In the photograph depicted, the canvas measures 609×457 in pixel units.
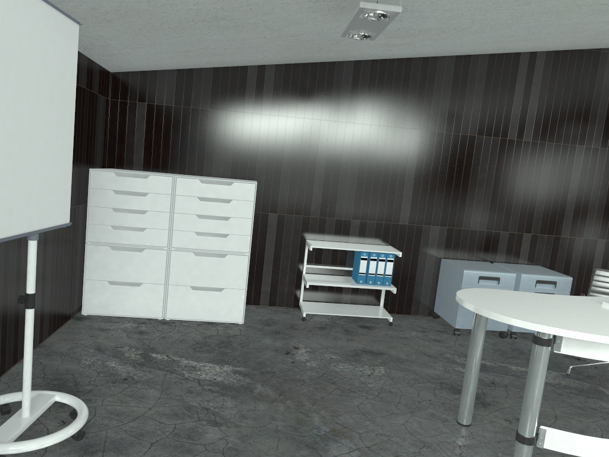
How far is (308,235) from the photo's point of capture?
4886 mm

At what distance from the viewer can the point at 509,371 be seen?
3795mm

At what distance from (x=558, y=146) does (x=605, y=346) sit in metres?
3.24

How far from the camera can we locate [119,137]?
4.62 metres

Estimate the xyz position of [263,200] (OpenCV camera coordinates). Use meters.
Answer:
(-0.38, -0.25, 4.80)

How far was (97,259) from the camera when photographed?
4.15m

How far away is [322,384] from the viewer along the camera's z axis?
3.28 meters

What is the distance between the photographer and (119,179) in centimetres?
408

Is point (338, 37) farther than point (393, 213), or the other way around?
point (393, 213)

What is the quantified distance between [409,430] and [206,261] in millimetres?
2132

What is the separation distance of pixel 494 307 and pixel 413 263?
2.55 meters

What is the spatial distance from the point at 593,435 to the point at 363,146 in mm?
2892

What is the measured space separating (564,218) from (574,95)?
3.82 ft

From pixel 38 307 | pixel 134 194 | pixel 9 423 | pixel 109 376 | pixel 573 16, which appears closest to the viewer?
pixel 9 423

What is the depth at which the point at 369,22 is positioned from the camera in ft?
9.43

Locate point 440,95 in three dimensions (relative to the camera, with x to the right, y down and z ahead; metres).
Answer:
(1.25, -1.22, 4.84)

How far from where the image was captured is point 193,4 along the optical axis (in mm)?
2872

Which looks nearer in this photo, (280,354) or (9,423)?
(9,423)

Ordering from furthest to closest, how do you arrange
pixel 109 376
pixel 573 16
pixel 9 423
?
pixel 573 16
pixel 109 376
pixel 9 423

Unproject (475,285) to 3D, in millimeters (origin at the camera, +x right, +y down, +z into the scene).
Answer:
(1457, 484, 4495)

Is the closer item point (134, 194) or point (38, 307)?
point (38, 307)

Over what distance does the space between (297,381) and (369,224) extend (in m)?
2.02

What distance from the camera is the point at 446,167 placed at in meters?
4.92
